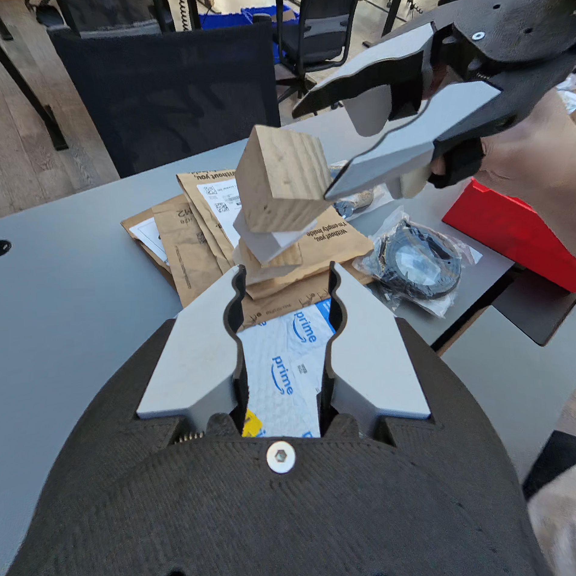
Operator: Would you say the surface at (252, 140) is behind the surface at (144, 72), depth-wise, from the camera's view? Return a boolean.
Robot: false
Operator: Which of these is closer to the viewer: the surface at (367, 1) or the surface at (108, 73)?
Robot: surface at (108, 73)
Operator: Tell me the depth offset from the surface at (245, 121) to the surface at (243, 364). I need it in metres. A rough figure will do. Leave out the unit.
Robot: -0.58
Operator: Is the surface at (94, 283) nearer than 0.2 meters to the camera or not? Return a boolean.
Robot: false
